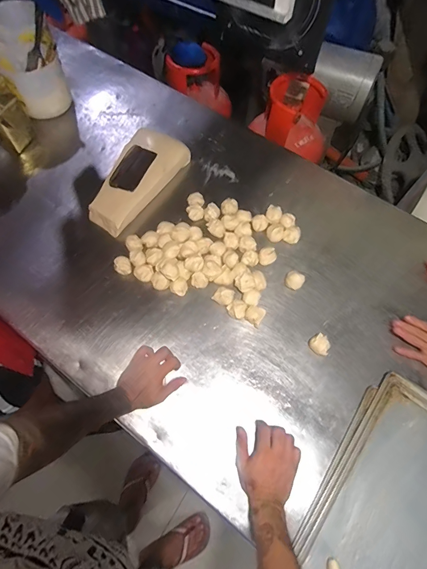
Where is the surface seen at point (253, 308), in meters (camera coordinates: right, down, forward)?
(0.092, 0.054, 0.731)

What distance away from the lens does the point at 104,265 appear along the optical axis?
0.802 metres

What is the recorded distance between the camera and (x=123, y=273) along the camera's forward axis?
0.769m

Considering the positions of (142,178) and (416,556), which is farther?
(142,178)

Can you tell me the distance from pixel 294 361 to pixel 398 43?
5.035 feet

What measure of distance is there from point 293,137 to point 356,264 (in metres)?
0.617

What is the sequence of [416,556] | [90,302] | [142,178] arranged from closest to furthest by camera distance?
[416,556], [90,302], [142,178]

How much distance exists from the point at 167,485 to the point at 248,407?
856mm

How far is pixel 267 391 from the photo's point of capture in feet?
2.242

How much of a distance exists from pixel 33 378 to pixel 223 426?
571mm

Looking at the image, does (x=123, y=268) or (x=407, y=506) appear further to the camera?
(x=123, y=268)

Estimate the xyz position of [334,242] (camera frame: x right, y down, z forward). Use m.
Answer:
(0.302, -0.104, 0.804)

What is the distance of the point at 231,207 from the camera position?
834mm

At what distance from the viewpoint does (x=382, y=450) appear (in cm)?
61.9

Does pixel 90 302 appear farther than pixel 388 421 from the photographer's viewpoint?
Yes

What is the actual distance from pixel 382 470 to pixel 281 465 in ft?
0.653

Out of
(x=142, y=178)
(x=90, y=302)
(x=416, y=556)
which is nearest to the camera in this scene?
(x=416, y=556)

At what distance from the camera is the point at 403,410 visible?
0.644 metres

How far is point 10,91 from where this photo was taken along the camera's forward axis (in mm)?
866

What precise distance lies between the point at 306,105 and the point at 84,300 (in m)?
0.998

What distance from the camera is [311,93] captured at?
1.105 metres

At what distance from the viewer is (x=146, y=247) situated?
810mm

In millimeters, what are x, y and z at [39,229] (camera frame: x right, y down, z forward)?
(-456, -143, 843)
